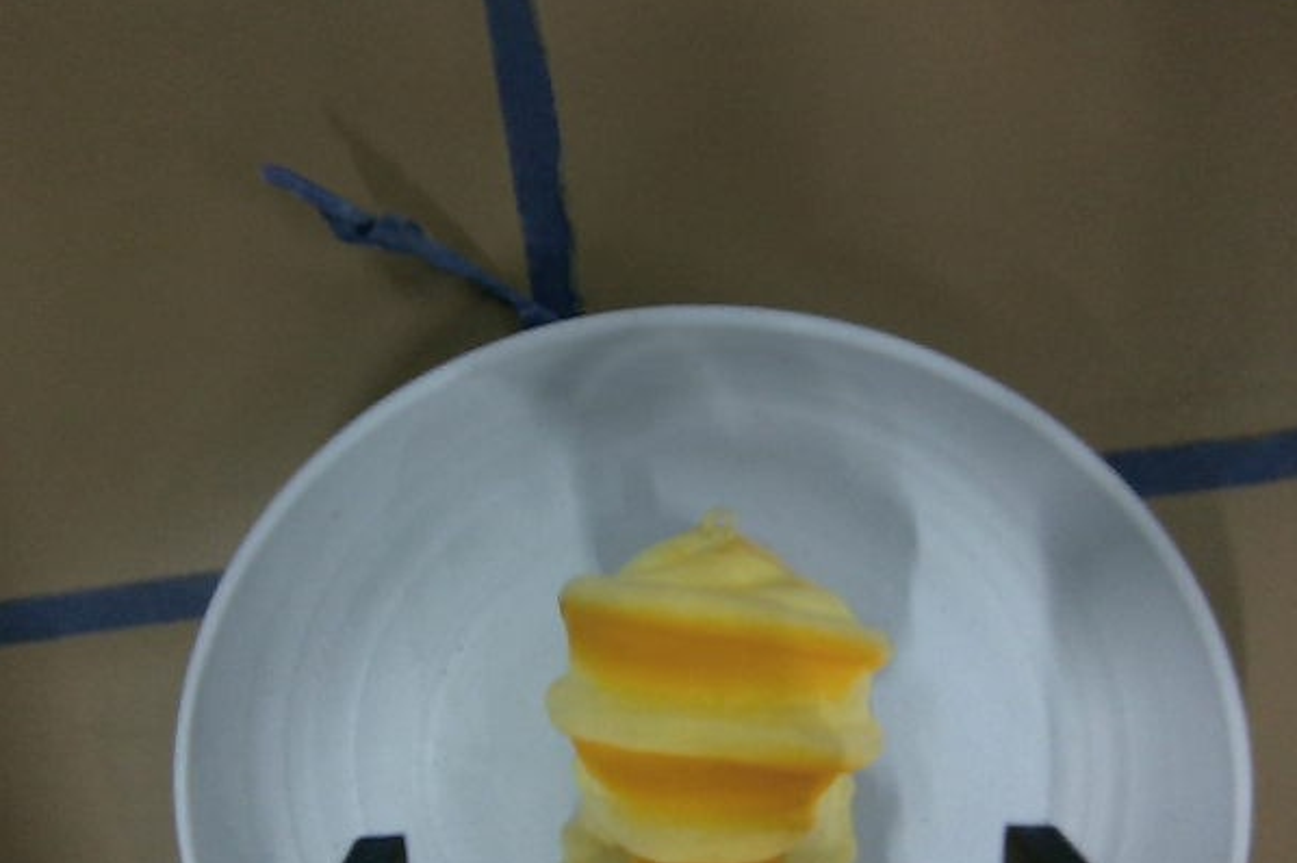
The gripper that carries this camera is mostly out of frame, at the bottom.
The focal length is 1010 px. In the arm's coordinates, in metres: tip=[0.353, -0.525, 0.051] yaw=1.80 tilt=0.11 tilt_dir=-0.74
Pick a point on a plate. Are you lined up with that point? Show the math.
Plate: at (382, 649)
Spot straight below the gripper: (699, 851)
Error right in the picture: about -0.066 m
Error up in the picture: about 0.018 m
Picture right, in the arm's axes = (cos(yaw), sin(yaw)) = (cos(1.80), sin(1.80)) = (-0.227, 0.974)
Picture up, in the arm's axes = (-sin(yaw), cos(yaw)) = (-0.974, -0.227)
Move = error right * picture right + error up * picture up = -0.066 * (-0.227, 0.974) + 0.018 * (-0.974, -0.227) = (-0.003, -0.068) m
New position = tip + move = (0.353, -0.525) + (-0.003, -0.068) = (0.350, -0.593) m
Length of the move = sqrt((-0.003)^2 + (-0.068)^2) = 0.068 m
Lined up (within 0.02 m)? 0.068 >= 0.02, so no
